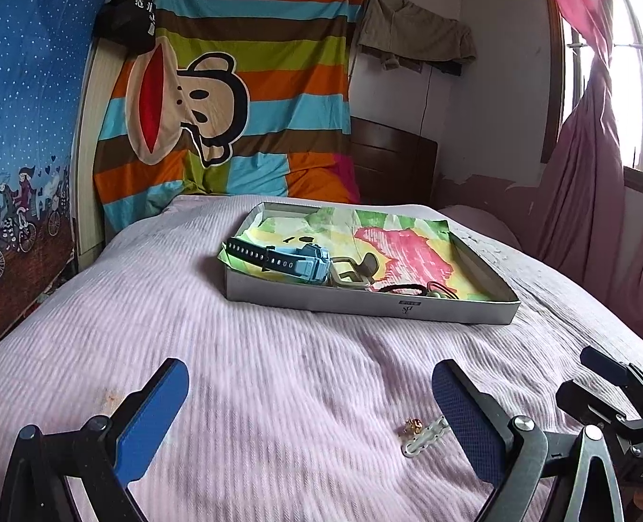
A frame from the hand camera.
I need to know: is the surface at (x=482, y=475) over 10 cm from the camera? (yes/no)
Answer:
no
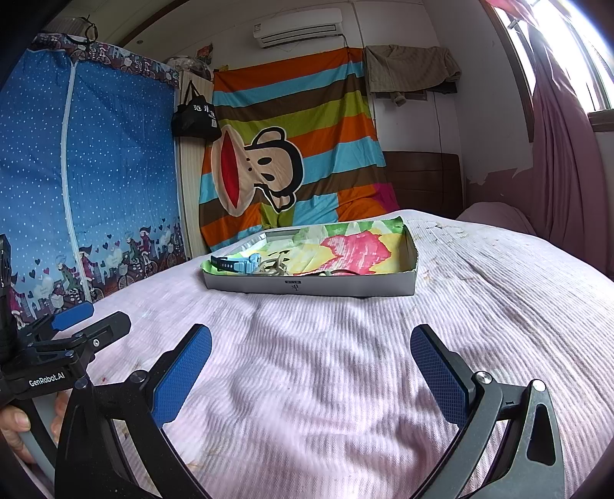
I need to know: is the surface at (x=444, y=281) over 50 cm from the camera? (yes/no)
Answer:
no
